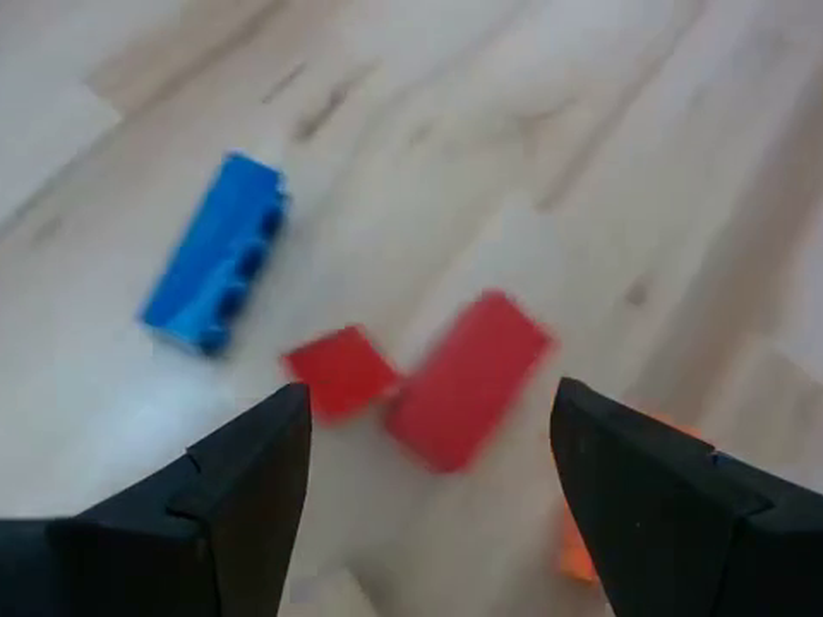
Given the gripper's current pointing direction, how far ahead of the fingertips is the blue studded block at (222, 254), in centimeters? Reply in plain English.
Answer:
Moving straight along its axis, the tool tip reaches the level of the blue studded block at (222, 254) after 7.5 cm.
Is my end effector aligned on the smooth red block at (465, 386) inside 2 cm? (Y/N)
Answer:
N
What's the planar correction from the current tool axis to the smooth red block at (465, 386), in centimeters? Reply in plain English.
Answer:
The in-plane displacement from the gripper axis to the smooth red block at (465, 386) amounts to 2.0 cm to the right and 3.2 cm down.
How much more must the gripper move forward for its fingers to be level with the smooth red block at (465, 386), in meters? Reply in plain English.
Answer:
Depth-wise, along the approach, the smooth red block at (465, 386) lies in front of the fingers by 0.073 m.
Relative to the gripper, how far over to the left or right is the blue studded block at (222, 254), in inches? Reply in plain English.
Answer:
The left-right offset of the blue studded block at (222, 254) with respect to the end effector is 2.3 in to the left.
